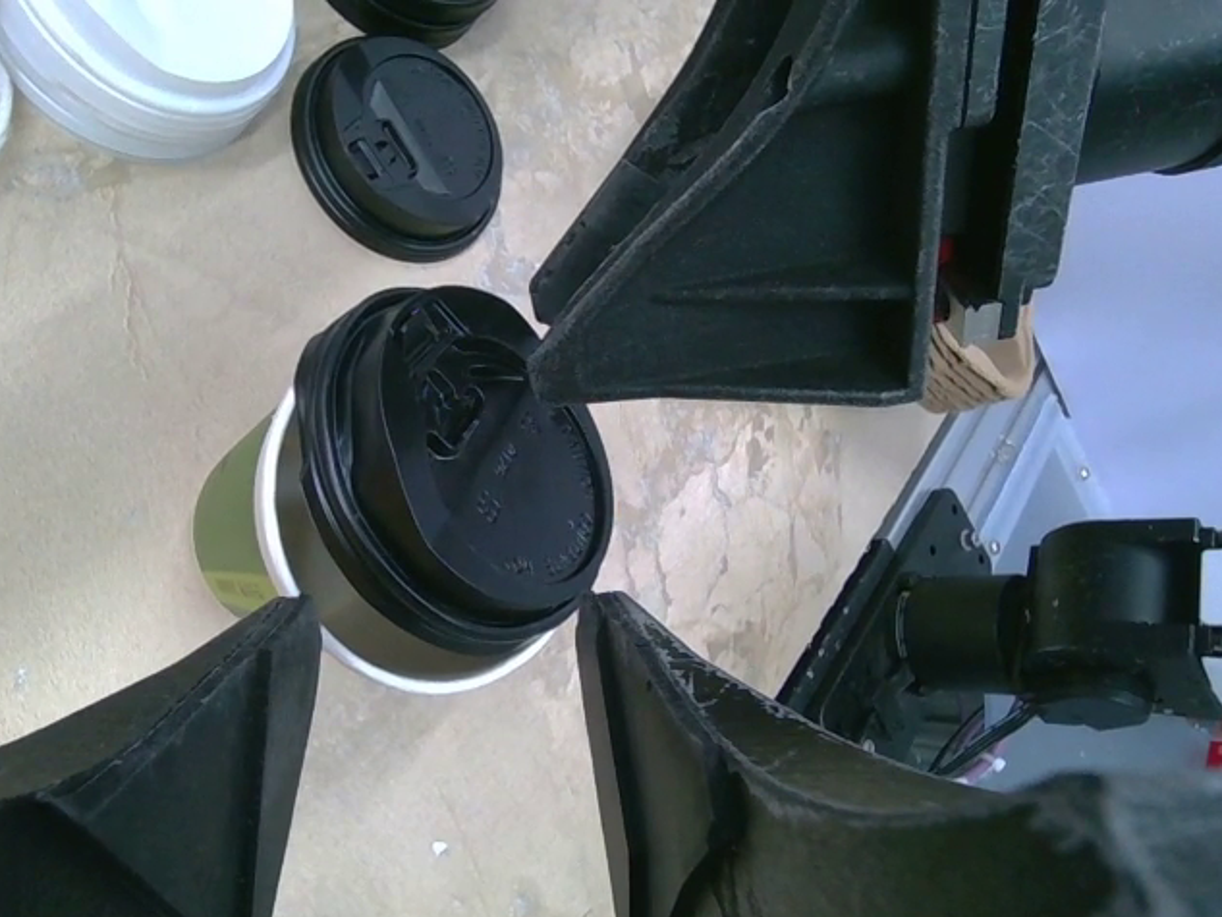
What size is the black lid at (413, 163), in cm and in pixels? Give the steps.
Real size ≈ 8.7 cm
Edges: (318, 59), (478, 235)
Size in the image = √((478 - 318)² + (235 - 59)²) = 238 px
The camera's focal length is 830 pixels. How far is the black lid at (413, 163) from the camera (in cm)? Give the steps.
Distance from the camera = focal length × real size / size in the image = 830 × 8.7 / 238 = 30.3 cm
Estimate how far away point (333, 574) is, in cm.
16.8
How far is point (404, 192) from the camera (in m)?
0.31
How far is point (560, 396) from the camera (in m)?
0.18
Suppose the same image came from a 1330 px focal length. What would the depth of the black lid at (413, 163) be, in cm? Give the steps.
Distance from the camera = focal length × real size / size in the image = 1330 × 8.7 / 238 = 48.6 cm
